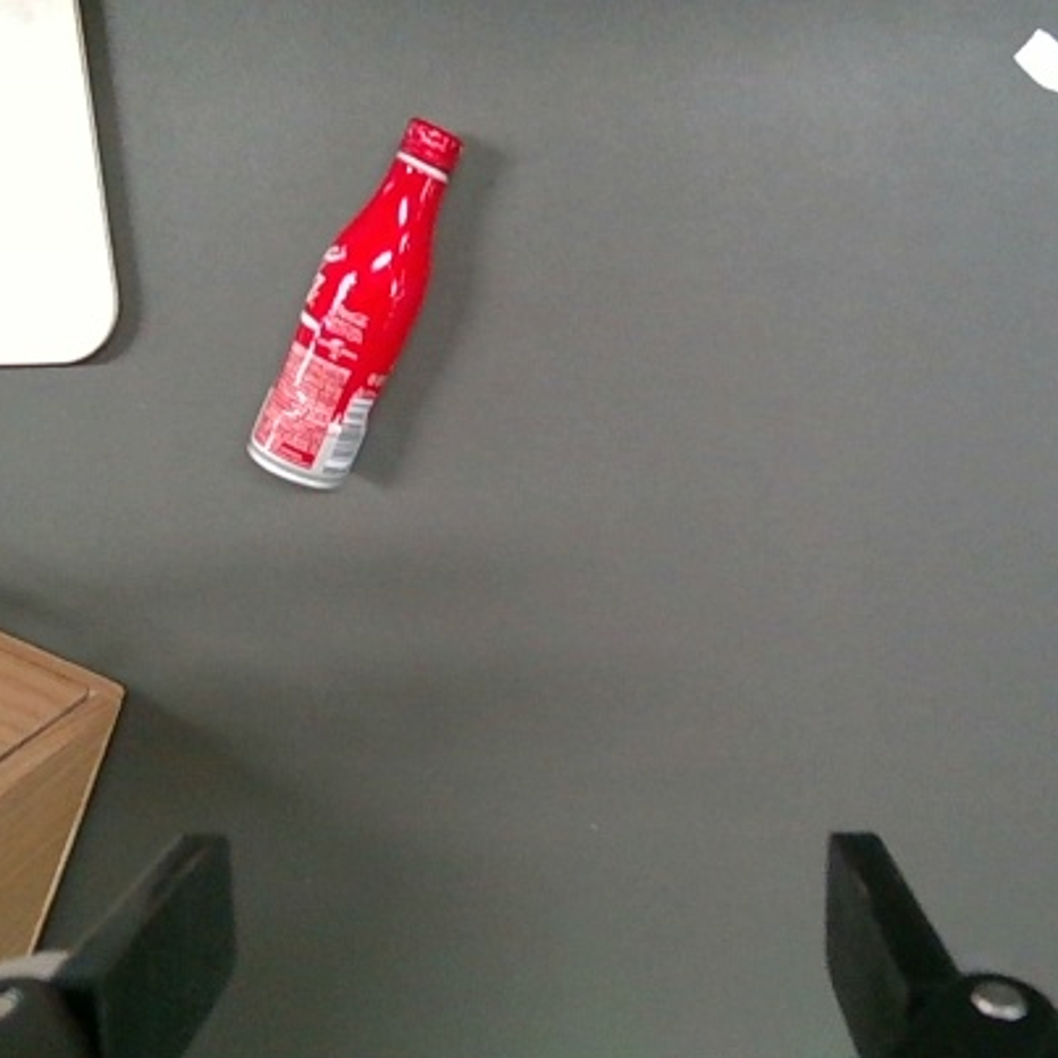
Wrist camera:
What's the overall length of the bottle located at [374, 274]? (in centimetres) approx. 18.5 centimetres
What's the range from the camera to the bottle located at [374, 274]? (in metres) approx. 0.480 metres
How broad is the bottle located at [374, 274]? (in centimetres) approx. 5.1 centimetres
